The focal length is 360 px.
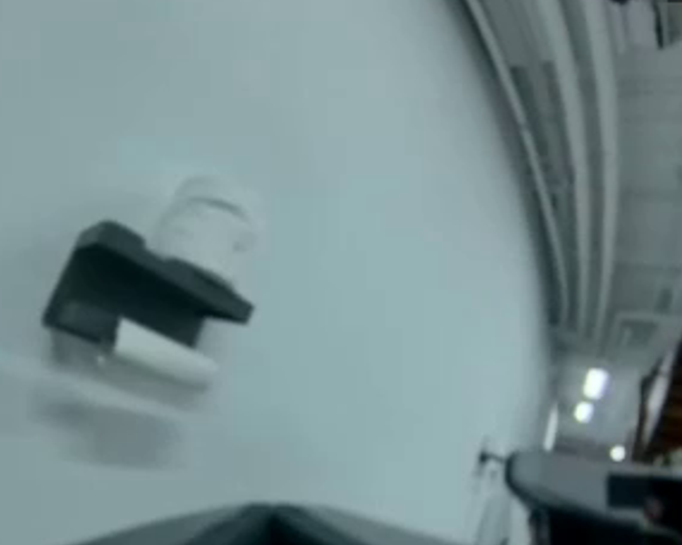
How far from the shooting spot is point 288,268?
0.534 meters

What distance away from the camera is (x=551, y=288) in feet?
13.089

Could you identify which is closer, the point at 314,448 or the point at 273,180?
the point at 273,180

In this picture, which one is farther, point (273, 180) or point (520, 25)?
point (520, 25)

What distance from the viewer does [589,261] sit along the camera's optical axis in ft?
10.861

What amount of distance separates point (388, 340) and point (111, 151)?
2.099 feet

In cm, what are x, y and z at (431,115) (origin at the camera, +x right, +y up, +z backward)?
(26.5, 44.7, -102.2)

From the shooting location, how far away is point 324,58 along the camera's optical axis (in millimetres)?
624

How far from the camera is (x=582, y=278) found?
11.780ft

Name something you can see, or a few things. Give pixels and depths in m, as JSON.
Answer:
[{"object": "holder", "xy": [132, 288], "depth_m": 0.336}]

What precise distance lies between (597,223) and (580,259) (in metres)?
0.537

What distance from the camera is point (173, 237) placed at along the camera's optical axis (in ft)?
1.014

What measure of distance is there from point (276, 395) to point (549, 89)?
221.7 cm

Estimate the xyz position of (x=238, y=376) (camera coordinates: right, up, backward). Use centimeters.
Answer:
(-13.5, -13.8, -45.1)

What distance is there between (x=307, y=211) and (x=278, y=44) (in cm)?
27.4

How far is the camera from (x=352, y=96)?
693mm

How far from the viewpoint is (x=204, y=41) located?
1.388 ft

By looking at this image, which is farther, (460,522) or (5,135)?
(460,522)
